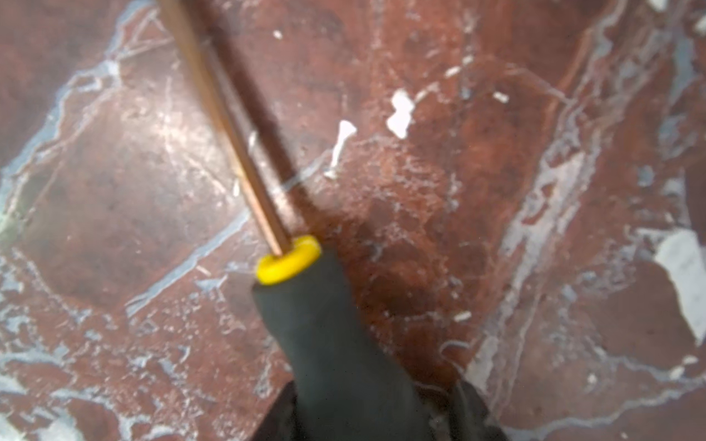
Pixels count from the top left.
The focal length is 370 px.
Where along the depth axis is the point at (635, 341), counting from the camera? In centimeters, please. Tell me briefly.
In this image, the depth of the point at (635, 341) is roughly 8.8 centimeters.
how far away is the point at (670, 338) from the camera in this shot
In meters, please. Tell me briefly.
The distance between the lens and the point at (670, 338) is 0.087 meters.
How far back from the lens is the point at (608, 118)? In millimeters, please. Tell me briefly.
The range from the camera to the point at (608, 118) is 72 millimeters.
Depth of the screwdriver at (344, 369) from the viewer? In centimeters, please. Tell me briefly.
Relative to the camera, the screwdriver at (344, 369) sits at a depth of 8.1 centimeters.
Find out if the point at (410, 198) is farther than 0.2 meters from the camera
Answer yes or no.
no
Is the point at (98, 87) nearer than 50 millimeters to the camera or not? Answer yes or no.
no
